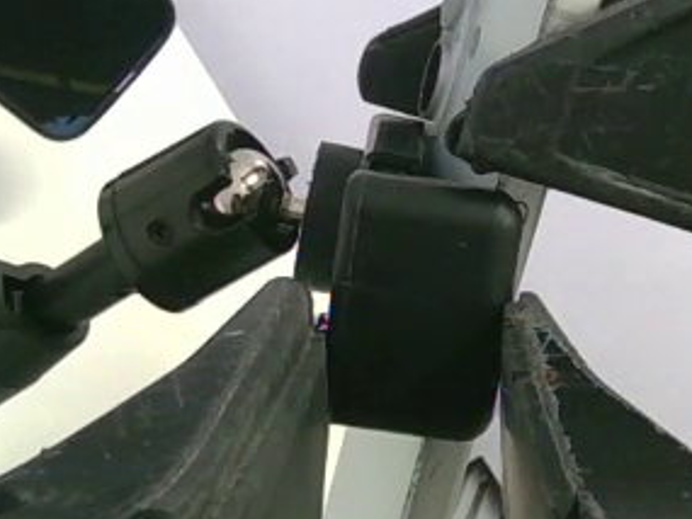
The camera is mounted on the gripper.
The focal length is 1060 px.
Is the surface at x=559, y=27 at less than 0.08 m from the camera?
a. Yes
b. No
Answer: b.
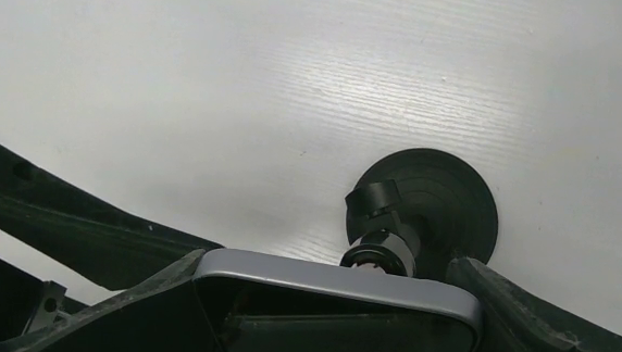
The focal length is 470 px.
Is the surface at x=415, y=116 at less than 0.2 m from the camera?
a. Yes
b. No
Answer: b.
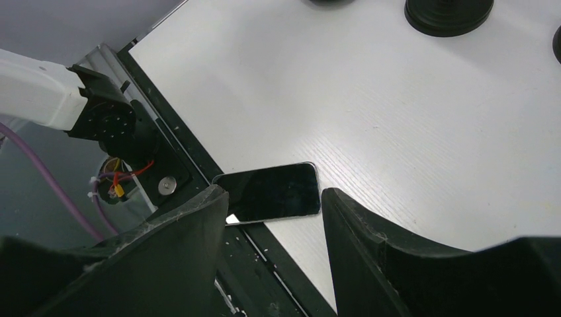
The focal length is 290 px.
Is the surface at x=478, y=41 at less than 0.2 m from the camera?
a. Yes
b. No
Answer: b.
